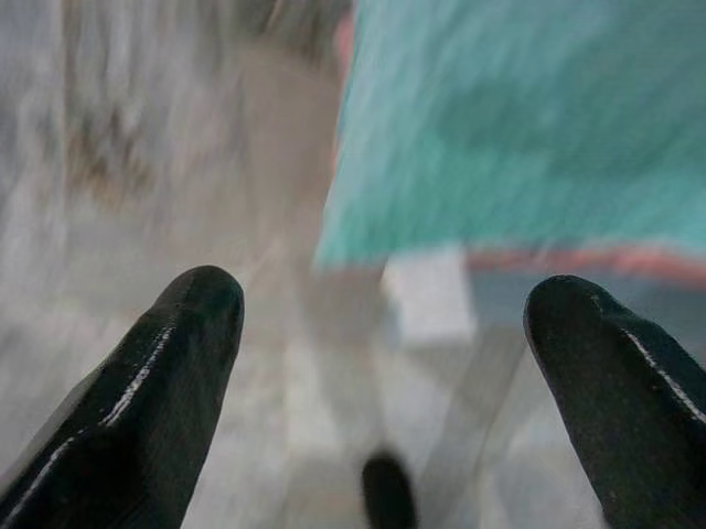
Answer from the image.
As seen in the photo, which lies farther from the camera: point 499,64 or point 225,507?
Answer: point 225,507
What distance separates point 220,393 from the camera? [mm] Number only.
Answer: 90
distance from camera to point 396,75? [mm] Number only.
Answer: 261
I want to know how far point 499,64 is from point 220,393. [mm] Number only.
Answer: 233
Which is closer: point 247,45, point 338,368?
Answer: point 338,368
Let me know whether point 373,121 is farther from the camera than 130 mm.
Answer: yep
